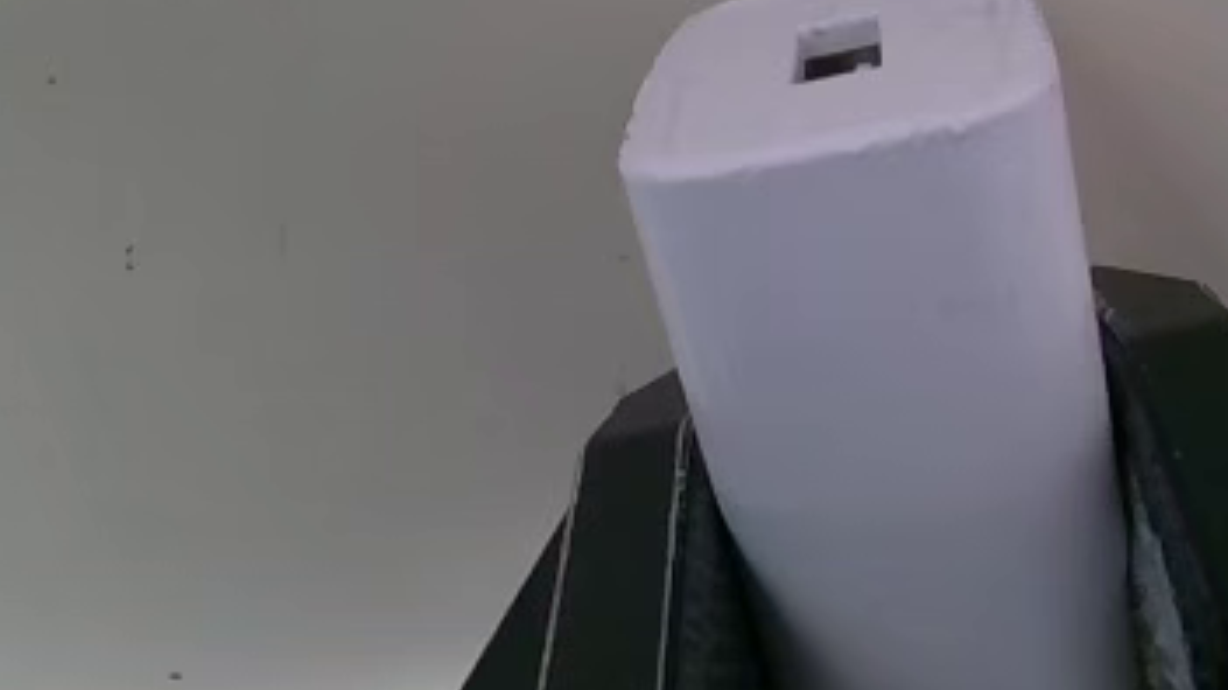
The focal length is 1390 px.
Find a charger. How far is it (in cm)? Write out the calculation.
Location: (904, 460)
Opposite edges: (702, 450), (1106, 389)
Apparent size = √((1106 − 702)² + (450 − 389)²) = 409 px
Real size ≈ 2.1 cm
Distance = focal length × real size ÷ apparent size = 1390 × 2.1 ÷ 409 = 7.1 cm
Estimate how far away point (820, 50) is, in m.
0.079
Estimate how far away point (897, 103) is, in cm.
6.8
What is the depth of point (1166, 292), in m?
0.081
